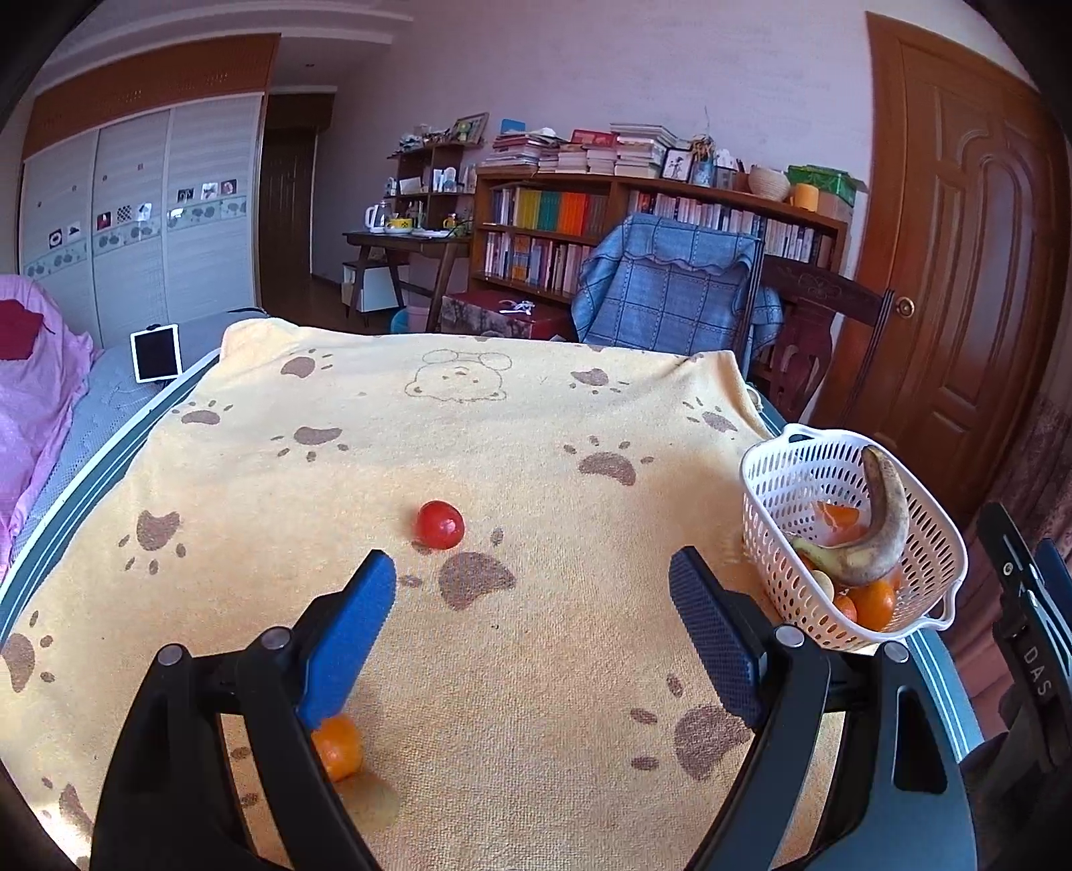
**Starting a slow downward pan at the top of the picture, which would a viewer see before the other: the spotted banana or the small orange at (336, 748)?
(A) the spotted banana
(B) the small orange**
A

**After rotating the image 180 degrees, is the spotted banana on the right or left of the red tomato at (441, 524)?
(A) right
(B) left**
B

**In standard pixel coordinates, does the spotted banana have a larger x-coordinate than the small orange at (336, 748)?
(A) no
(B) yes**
B

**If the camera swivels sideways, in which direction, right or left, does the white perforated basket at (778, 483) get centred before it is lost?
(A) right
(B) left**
A

